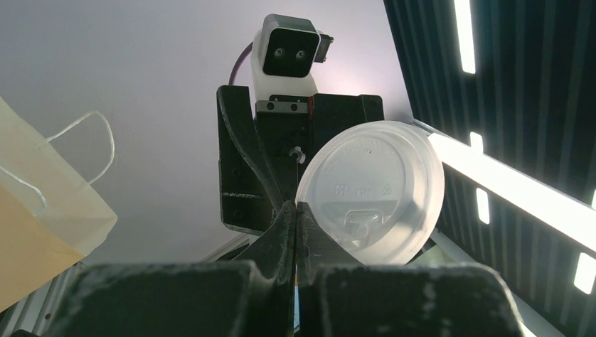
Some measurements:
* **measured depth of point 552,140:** 78 in
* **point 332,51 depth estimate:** 27 in
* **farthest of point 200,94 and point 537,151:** Point 537,151
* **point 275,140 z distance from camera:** 10 in
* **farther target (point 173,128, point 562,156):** Point 562,156
